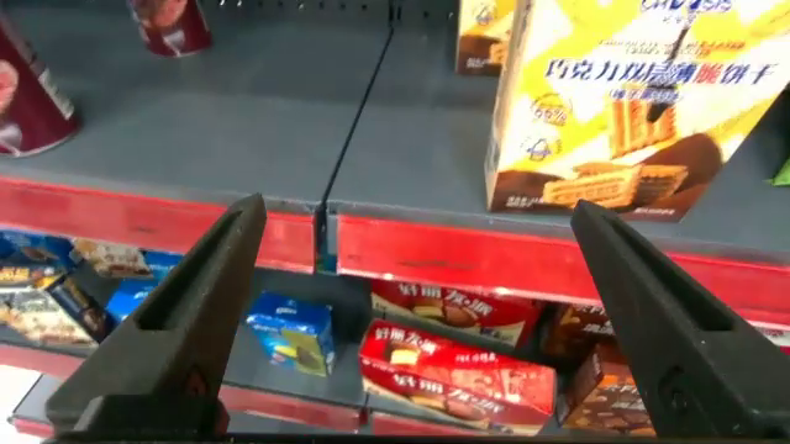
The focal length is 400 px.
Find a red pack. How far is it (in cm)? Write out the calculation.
Location: (489, 390)
Endpoints: (361, 353), (552, 408)
Size in the image = √((552 - 361)² + (408 - 353)²) = 199 px
Real size ≈ 24.0 cm
Depth = focal length × real size / size in the image = 400 × 24.0 / 199 = 48.2 cm
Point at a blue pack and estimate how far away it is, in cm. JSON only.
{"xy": [289, 321], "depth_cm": 53.8}
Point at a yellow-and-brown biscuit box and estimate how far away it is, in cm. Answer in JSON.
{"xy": [643, 80], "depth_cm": 18.6}
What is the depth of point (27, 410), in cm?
94.5
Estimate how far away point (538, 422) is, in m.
0.496
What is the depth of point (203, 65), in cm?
39.1
